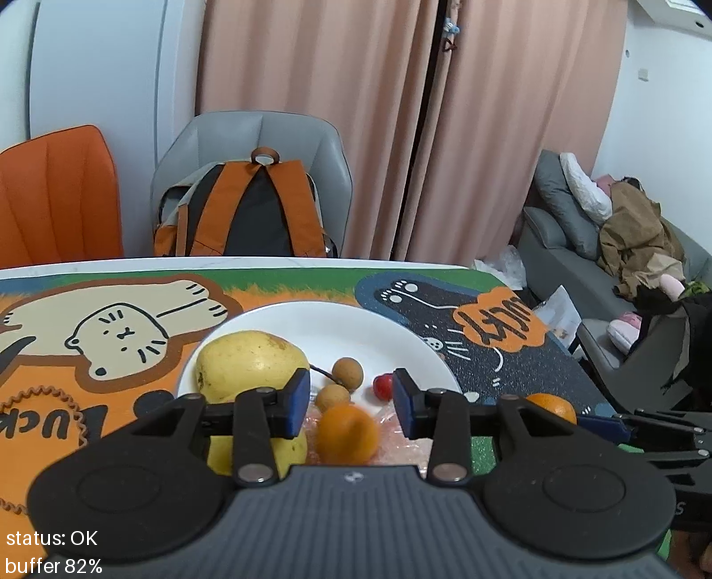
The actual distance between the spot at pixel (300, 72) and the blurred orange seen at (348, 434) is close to 55 in.
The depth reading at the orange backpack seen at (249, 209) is 25 in.
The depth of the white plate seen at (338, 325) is 12 in.
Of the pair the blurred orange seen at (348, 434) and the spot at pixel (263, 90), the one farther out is the spot at pixel (263, 90).
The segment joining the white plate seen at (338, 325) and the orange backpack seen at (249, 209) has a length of 17 in.
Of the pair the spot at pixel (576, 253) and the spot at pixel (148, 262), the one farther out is the spot at pixel (576, 253).
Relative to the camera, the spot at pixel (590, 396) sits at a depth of 12 in.
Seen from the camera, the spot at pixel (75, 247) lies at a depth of 28 in.
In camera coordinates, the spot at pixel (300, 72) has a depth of 45 in.
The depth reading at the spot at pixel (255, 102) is 46 in.
